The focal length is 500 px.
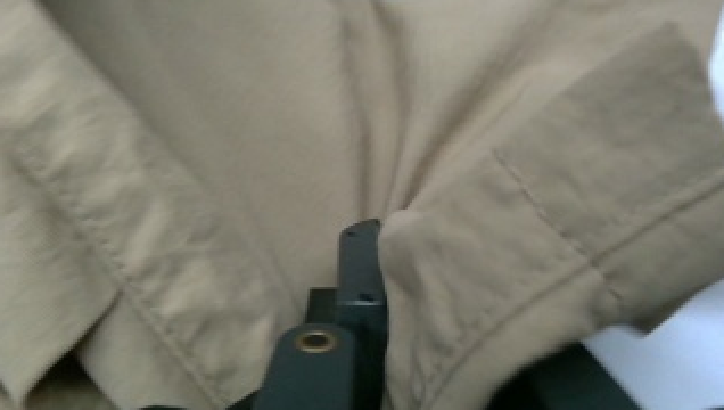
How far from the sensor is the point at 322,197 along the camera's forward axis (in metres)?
0.138

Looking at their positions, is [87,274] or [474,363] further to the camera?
[87,274]

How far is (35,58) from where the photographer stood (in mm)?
112

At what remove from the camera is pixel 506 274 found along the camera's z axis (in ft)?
0.218

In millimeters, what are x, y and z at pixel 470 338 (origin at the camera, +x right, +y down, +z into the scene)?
(15, 18, 67)

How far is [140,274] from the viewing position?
0.097 metres

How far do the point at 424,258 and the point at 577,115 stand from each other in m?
0.029

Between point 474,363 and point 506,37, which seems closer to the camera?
point 474,363

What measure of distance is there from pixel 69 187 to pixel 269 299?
0.153 ft

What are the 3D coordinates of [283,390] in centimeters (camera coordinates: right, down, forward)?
(-1.0, 2.3, 6.0)

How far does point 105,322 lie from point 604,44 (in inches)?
6.27

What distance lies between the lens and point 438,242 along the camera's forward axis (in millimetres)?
75

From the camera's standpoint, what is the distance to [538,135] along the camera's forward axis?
6.9 cm

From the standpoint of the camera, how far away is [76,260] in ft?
0.326

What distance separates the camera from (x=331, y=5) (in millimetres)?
176

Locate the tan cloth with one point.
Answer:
(160, 128)

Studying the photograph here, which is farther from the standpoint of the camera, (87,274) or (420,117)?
(420,117)
